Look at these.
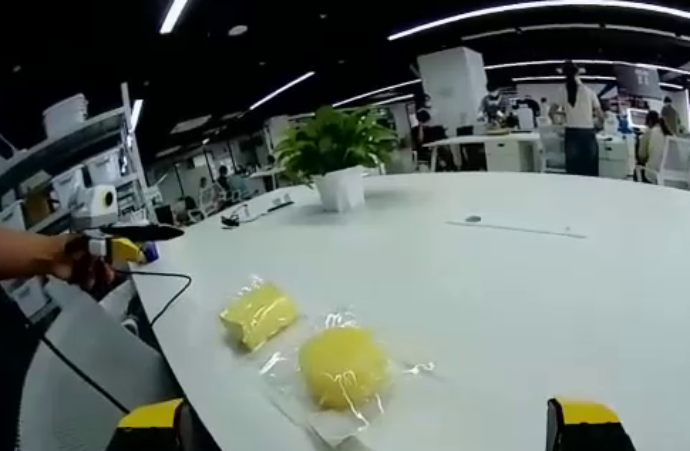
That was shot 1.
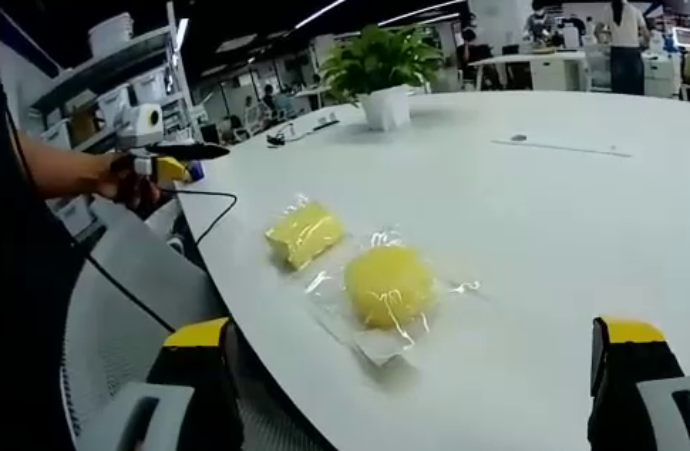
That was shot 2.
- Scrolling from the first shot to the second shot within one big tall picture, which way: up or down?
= down
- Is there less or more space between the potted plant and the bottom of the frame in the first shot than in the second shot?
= less
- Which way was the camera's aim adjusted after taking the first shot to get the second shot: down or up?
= down
